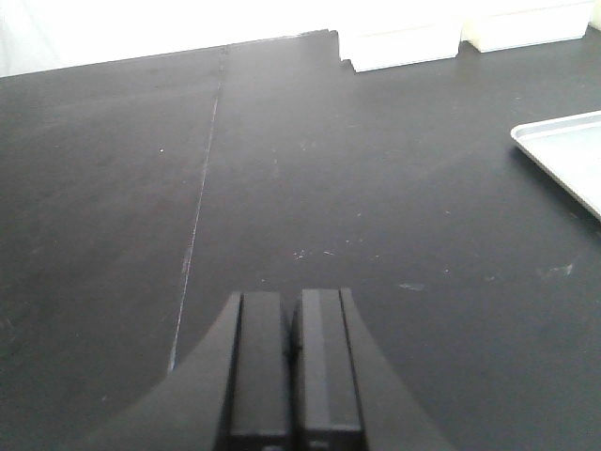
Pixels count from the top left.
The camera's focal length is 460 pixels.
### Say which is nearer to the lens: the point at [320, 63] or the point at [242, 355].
point at [242, 355]

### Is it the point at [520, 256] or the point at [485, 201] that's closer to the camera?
point at [520, 256]

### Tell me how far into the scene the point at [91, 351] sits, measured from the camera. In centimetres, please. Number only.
28.5

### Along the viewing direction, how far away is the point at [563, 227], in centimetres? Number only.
31.6

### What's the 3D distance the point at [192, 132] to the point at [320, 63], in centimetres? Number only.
22.1

